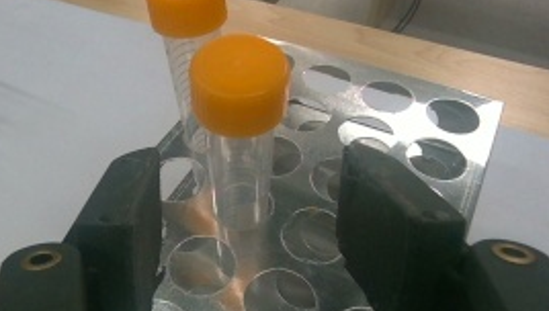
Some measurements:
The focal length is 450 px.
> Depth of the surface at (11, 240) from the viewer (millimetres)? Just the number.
205
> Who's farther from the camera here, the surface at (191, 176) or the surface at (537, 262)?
surface at (191, 176)
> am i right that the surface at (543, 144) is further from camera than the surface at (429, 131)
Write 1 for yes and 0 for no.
1
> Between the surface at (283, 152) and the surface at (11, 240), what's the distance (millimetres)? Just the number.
149
